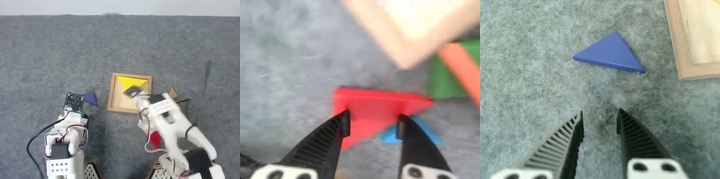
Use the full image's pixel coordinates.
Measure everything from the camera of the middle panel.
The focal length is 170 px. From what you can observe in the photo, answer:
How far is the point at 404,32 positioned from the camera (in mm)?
87

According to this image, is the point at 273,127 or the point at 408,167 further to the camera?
the point at 273,127

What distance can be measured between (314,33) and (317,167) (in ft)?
0.224

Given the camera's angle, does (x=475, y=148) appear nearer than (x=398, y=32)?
No

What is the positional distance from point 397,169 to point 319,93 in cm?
10.7

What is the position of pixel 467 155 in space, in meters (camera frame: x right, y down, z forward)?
(0.092, 0.058, 0.144)

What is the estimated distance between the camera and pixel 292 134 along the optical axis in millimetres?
144

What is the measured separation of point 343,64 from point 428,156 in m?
0.067

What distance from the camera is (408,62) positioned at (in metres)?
0.089

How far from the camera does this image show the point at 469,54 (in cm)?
8.3

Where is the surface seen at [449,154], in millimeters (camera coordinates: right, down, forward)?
(77, 57, 144)

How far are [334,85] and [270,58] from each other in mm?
42

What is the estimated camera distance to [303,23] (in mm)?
91

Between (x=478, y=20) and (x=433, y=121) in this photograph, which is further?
(x=433, y=121)

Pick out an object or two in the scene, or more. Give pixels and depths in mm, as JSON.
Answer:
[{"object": "red triangle", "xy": [375, 108], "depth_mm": 112}]

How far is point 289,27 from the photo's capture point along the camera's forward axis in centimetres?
9.3

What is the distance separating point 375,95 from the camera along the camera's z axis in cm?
10.8

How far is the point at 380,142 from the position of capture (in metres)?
0.142
